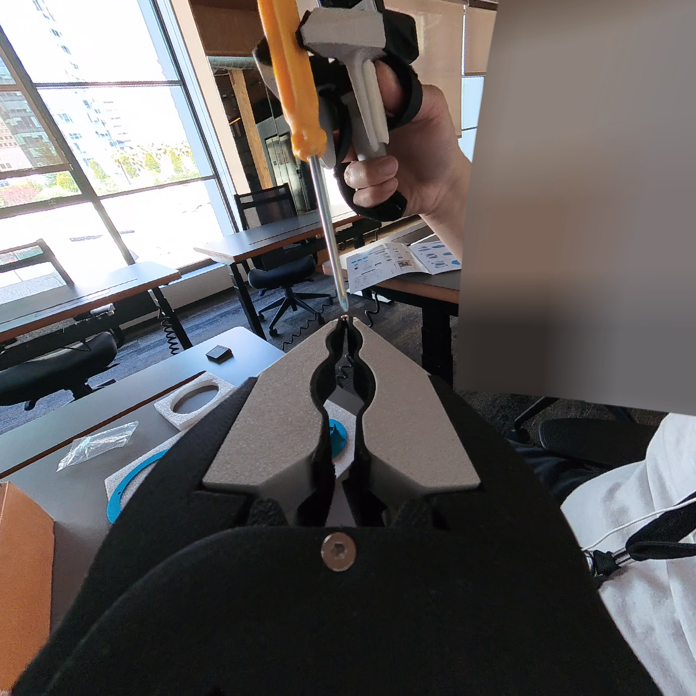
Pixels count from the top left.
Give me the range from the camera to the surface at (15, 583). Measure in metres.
Roughly 0.276 m from the viewpoint.
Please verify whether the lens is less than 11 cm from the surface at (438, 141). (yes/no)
no
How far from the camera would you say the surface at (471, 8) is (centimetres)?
About 456.2 cm.
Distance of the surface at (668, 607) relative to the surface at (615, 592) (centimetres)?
Estimated: 3.0 cm.
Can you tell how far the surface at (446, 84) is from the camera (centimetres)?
It's 474.1 cm away.
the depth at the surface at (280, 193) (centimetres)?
232.7 cm.
